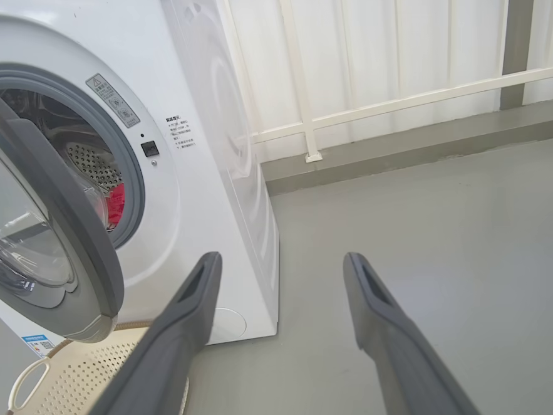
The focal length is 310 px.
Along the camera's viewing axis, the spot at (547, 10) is 1031 millimetres out.
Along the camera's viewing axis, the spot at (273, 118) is 1206 millimetres out.
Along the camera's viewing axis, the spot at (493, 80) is 1148 millimetres out.
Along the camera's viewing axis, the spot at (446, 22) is 1075 millimetres out.
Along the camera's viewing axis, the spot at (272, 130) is 1188 millimetres out.
